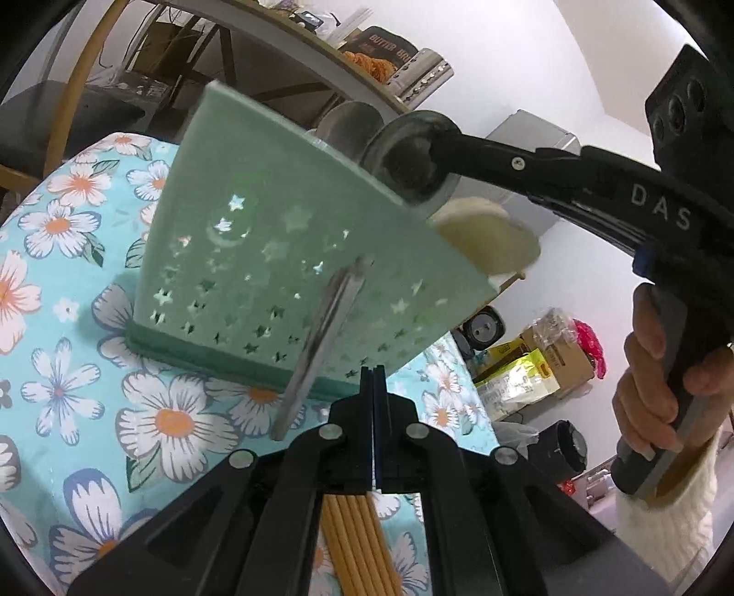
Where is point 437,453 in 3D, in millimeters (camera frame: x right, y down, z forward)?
(19, 39, 67)

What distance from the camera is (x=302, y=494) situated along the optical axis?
5.4 cm

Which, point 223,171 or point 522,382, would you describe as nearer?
point 223,171

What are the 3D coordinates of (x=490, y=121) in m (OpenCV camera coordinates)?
(0.926, -1.404, 1.634)

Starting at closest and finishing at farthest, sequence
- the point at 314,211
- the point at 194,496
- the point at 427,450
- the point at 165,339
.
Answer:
the point at 194,496, the point at 427,450, the point at 314,211, the point at 165,339

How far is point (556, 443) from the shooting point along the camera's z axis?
108.9 centimetres

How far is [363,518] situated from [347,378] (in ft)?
0.32

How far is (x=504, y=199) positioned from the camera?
4.923ft

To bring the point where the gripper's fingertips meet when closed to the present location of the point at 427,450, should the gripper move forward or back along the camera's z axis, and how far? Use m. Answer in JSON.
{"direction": "back", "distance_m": 0.062}

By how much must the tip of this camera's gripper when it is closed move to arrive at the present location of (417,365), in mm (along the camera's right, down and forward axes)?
(54, 27, 168)

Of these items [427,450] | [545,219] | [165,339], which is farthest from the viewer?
[545,219]

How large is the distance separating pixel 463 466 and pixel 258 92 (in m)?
1.55

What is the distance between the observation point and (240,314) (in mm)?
128

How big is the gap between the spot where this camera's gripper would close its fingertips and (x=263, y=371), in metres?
0.07

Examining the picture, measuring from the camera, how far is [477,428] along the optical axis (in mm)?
298

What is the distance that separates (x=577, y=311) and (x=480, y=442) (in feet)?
6.24

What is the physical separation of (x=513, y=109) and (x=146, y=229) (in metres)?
2.41

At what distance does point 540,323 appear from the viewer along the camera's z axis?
1477mm

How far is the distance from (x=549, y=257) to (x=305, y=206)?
7.515 feet

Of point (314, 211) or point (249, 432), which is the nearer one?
point (314, 211)

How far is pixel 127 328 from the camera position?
0.391 feet

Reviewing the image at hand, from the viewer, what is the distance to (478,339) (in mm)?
1628

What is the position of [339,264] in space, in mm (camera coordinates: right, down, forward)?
(-12, -19, 121)

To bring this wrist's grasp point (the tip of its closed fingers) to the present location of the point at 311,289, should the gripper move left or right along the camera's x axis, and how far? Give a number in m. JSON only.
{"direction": "left", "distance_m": 0.025}

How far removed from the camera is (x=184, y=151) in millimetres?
69

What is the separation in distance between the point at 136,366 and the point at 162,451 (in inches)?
1.93

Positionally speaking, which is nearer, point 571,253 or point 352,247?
point 352,247
